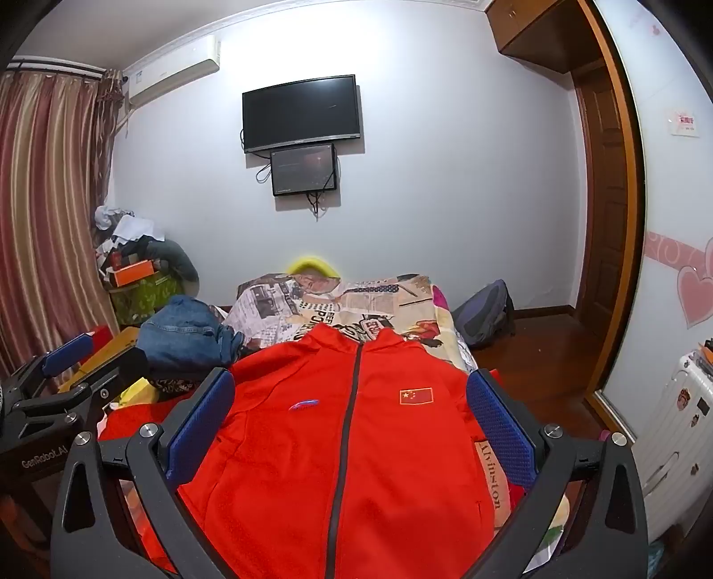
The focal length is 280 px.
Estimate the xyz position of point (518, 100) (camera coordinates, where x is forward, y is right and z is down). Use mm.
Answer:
(1267, 1195, -1358)

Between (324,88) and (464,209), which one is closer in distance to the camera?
(324,88)

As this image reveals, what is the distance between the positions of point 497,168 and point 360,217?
98.2 cm

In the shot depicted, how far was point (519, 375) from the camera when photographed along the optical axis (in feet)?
4.049

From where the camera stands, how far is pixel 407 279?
1039 millimetres

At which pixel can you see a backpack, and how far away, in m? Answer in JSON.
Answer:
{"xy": [486, 312], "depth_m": 1.492}

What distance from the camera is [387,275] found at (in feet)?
5.797

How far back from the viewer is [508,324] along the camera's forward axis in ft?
5.227

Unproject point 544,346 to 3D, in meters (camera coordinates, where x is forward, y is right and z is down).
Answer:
(1.430, 1.280, 0.330)

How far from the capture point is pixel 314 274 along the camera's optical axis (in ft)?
5.754

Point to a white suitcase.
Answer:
(678,428)

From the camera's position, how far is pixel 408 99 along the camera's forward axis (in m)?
1.346

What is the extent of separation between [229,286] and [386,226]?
1.146 metres

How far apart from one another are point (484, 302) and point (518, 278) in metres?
0.505

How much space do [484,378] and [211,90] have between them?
2.146 metres

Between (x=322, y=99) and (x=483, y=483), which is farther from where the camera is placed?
(x=322, y=99)

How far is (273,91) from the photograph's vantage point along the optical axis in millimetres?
1291

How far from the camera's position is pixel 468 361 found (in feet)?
2.681
